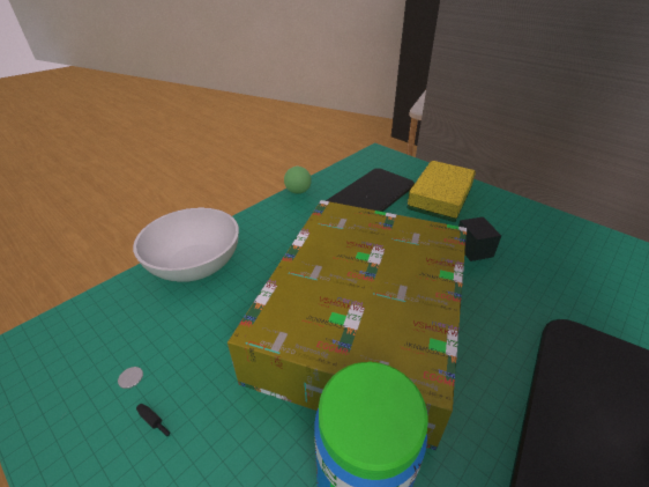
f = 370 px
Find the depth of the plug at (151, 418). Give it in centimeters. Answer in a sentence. The plug at (151, 418) sits about 28.9 cm away.
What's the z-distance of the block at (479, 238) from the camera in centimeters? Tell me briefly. 41.1 cm or so.
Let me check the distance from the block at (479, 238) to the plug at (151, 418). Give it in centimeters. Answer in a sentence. That's roughly 35.5 cm.
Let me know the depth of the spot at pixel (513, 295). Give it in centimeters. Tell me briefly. Close to 39.0 cm.
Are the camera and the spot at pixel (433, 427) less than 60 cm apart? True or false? true
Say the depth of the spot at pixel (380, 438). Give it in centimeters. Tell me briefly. Approximately 18.4 cm.
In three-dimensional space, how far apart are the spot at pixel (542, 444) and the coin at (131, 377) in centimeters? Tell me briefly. approx 32.5 cm
